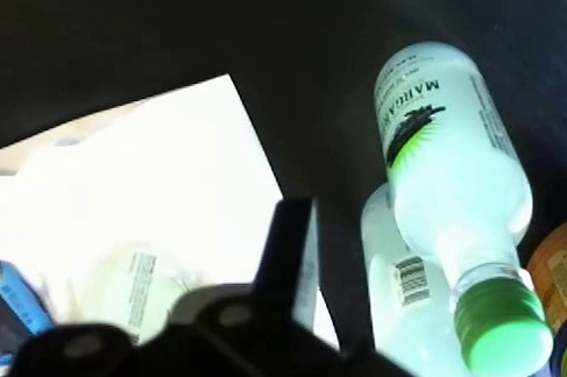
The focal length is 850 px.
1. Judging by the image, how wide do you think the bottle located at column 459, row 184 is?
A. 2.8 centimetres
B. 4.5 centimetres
B.
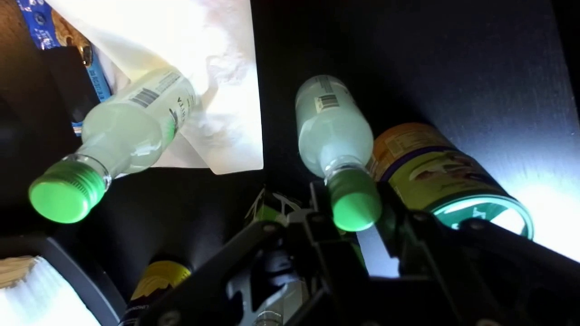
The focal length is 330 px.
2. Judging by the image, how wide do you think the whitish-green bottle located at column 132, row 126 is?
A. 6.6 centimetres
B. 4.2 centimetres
B.
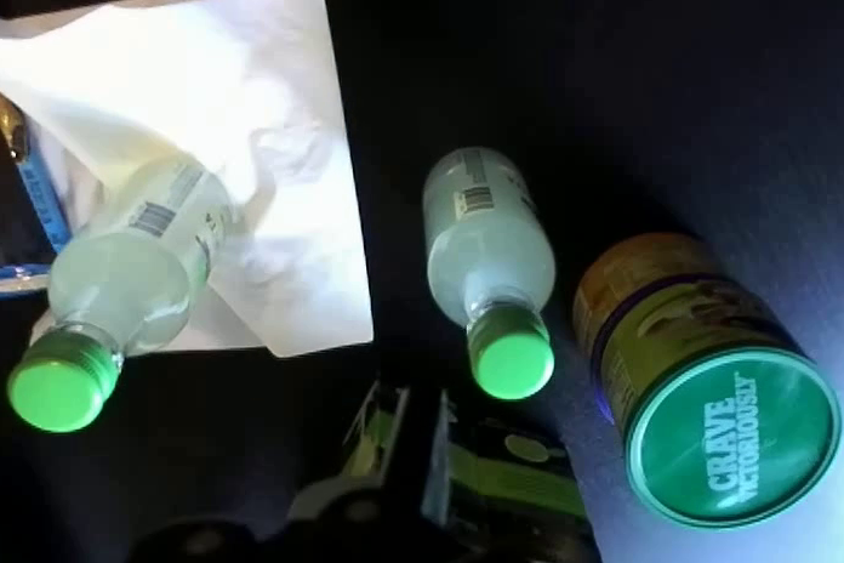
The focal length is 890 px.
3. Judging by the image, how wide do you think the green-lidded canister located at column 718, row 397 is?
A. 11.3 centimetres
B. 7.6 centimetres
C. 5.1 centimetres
B.
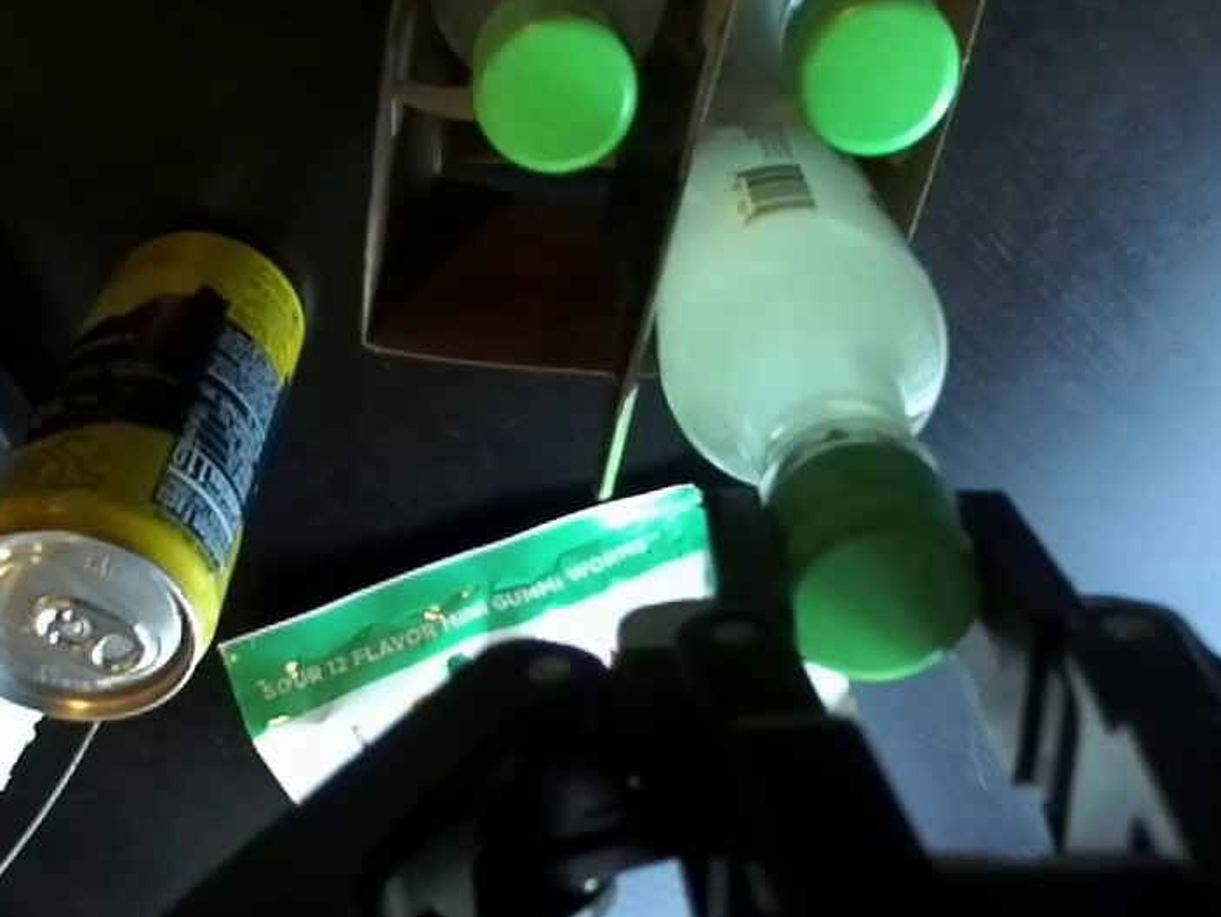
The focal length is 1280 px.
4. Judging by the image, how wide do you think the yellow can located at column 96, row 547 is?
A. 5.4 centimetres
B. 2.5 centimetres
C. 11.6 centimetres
A.
